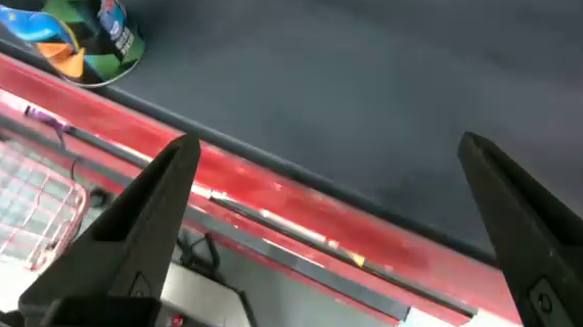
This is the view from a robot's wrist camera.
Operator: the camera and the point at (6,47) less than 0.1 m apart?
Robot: No
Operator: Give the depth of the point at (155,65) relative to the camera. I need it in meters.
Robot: Somewhere near 0.254 m.
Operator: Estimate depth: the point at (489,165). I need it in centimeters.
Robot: That's 10.2 cm.
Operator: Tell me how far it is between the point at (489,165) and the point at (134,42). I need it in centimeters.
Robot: approx 24.2 cm
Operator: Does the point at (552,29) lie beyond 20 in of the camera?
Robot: No
